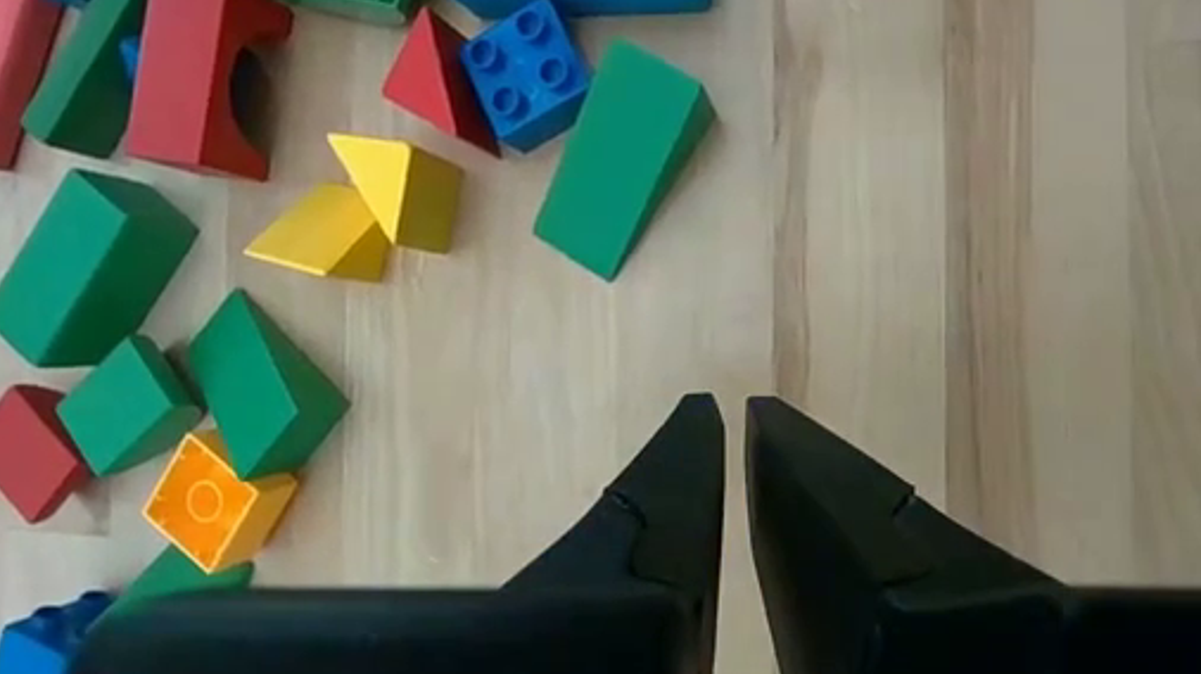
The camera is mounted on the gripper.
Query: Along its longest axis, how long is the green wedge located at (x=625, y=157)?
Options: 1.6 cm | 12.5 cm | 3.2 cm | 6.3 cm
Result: 6.3 cm
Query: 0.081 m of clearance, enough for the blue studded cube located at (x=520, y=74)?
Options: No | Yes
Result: Yes
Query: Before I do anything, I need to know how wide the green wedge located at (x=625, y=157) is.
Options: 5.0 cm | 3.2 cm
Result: 3.2 cm
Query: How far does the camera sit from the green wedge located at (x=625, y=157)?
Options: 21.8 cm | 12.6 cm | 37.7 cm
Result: 21.8 cm
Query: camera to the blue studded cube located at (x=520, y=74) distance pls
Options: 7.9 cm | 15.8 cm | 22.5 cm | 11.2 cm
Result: 22.5 cm
